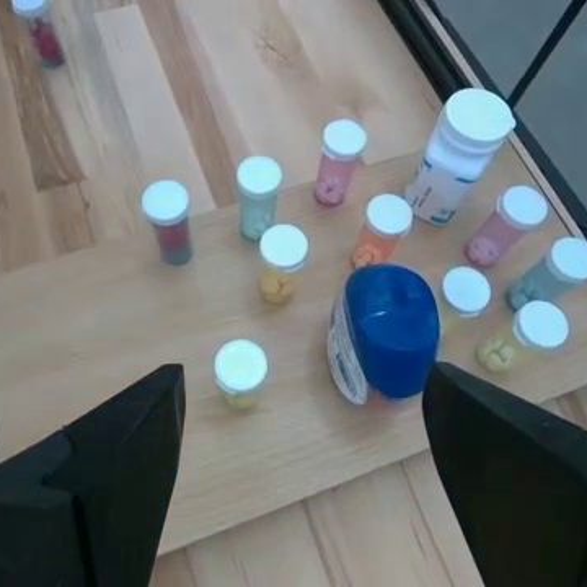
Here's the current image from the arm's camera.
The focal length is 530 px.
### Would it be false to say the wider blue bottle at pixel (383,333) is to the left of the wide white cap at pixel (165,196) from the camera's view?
yes

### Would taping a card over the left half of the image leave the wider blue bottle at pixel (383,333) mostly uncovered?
yes

